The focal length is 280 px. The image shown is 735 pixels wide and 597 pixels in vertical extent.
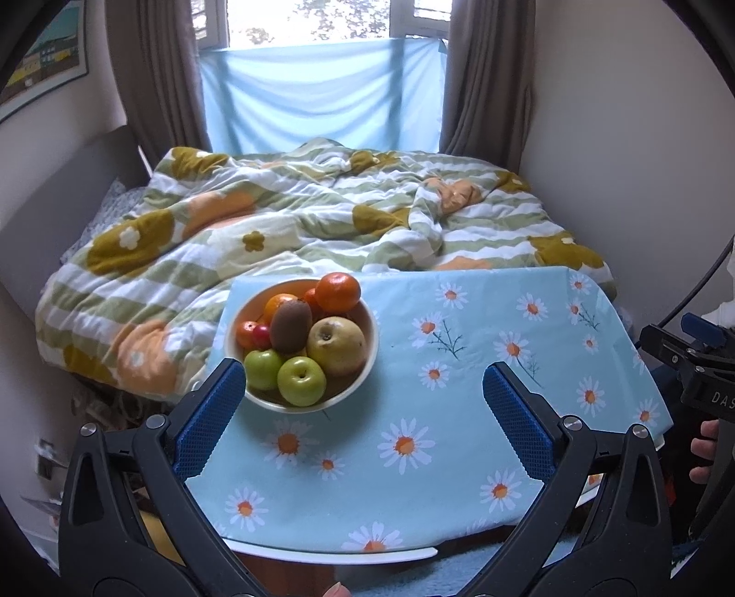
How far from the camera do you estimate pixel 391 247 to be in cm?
67.8

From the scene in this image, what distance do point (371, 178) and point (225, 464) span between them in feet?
3.49

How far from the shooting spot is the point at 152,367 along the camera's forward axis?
20.55 inches

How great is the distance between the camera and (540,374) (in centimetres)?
33.6

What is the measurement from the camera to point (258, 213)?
864 mm

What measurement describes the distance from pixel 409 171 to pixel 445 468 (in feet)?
3.55

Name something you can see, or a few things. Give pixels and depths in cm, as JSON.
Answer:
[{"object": "big yellowish pear-looking fruit", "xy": [336, 346], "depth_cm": 30.1}, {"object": "kiwi", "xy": [290, 325], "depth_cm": 31.4}, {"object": "orange", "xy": [338, 292], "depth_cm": 34.3}, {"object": "table", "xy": [460, 459], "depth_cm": 26.6}]

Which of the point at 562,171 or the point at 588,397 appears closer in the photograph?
the point at 588,397

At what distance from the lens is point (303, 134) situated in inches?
54.91

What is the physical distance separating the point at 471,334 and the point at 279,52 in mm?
1528

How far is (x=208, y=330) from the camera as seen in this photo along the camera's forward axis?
0.56 m

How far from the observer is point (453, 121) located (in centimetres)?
127.8

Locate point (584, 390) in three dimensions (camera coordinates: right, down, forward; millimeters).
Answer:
(327, 164, 306)

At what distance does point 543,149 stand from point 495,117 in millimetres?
325

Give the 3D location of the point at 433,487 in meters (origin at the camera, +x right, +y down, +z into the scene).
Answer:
(0.074, 0.228, 0.244)

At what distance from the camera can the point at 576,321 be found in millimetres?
395

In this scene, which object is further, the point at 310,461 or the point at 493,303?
the point at 493,303

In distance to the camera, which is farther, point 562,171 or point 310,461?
point 562,171
